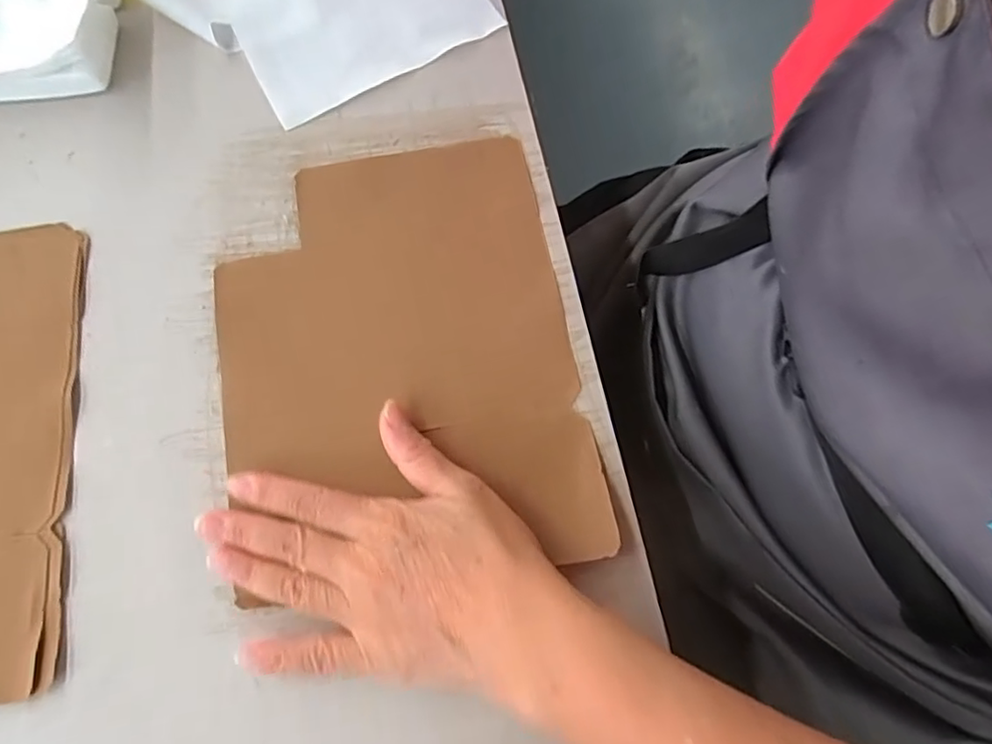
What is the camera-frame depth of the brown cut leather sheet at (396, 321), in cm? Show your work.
Edges: (518, 140), (521, 517)
Real size across the line of sight ≈ 21.4 cm
Apparent size = √((521 - 518)² + (517 - 140)²) = 377 px
Focal length ≈ 610 px
Depth = focal length · real size / apparent size = 610 · 21.4 / 377 = 34.6 cm
